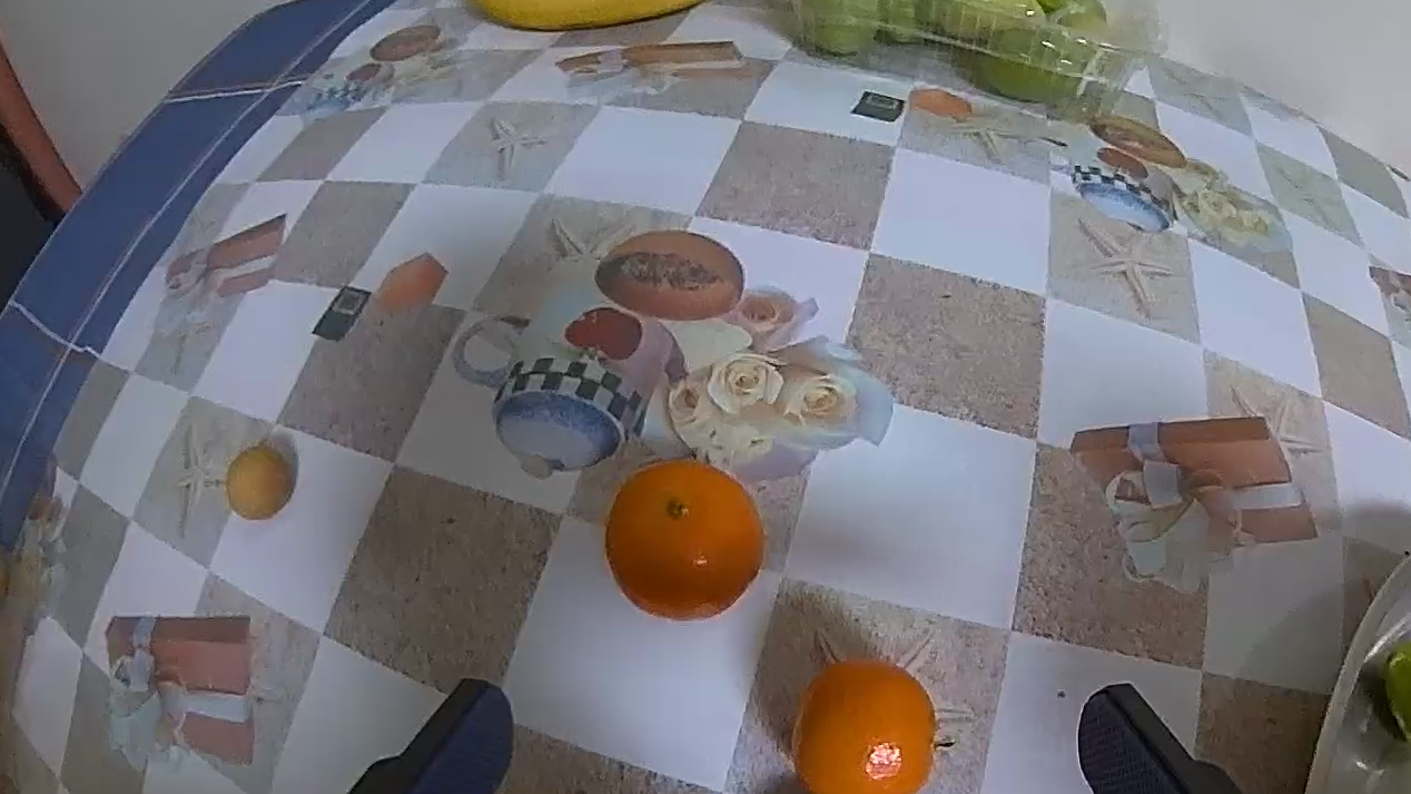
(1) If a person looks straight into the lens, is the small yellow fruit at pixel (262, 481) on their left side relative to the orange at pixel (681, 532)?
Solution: no
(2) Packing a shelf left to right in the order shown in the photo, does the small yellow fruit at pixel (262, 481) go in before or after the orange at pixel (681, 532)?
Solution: before
